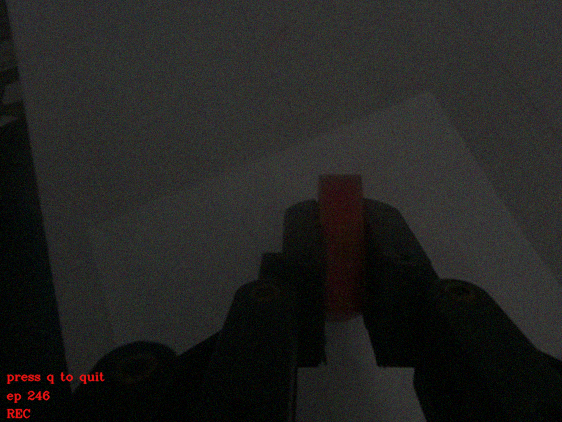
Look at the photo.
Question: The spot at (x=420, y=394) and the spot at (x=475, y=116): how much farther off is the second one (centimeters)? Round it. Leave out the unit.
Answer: 8

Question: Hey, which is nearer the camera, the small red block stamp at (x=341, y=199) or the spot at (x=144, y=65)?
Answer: small red block stamp at (x=341, y=199)

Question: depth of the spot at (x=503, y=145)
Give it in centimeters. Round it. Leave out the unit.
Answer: 14

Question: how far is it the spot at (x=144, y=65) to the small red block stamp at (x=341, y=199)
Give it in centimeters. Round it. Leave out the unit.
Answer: 13

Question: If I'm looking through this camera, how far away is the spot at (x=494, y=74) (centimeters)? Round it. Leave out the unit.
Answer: 16

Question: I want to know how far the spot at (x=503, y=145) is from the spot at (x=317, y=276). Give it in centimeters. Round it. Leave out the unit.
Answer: 11

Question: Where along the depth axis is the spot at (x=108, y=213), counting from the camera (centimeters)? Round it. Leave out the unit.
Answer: 15

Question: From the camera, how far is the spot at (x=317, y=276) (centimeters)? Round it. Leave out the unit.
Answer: 8

